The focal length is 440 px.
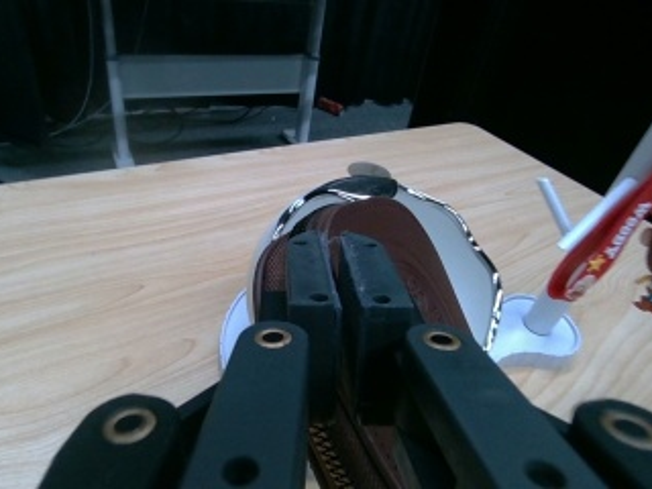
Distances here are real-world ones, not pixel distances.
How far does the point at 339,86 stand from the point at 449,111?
3.322 ft

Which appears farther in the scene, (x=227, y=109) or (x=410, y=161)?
(x=227, y=109)

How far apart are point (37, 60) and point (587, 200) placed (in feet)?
5.696

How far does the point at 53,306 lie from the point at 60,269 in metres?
0.037

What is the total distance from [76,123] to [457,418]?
1983 millimetres

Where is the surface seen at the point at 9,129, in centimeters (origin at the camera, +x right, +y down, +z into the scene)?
(-103.0, -37.5, 134.4)

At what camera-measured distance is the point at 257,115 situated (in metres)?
2.167

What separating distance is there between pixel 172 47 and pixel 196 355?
1.554 meters

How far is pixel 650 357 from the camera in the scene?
35.0 cm

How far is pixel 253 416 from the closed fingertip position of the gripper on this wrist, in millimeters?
61

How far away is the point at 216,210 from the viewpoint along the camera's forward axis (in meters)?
0.404

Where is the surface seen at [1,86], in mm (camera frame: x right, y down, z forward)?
(-988, -481, 1253)

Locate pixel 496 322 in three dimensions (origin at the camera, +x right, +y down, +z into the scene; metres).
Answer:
(0.088, 0.041, 0.239)

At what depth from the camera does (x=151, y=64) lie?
4.927ft

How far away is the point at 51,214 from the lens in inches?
14.07

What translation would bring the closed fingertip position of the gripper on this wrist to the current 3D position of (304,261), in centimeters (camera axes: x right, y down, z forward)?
(-0.4, -0.4, -1.8)

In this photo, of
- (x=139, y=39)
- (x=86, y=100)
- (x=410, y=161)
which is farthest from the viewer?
(x=86, y=100)

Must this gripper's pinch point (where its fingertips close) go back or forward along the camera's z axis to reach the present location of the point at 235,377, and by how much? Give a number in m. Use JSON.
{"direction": "back", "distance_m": 0.052}

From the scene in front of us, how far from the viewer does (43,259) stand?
31.6 centimetres

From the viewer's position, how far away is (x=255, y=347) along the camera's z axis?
69 mm

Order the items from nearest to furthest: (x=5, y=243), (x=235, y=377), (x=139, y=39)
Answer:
(x=235, y=377) → (x=5, y=243) → (x=139, y=39)

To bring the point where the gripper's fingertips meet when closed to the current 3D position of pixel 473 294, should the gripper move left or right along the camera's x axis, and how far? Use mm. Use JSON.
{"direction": "right", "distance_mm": 82}

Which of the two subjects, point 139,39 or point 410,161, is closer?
point 410,161

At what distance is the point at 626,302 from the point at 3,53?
1.540 m

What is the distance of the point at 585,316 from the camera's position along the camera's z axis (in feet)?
1.230

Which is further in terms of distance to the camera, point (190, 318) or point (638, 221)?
point (190, 318)

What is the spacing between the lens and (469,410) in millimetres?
58
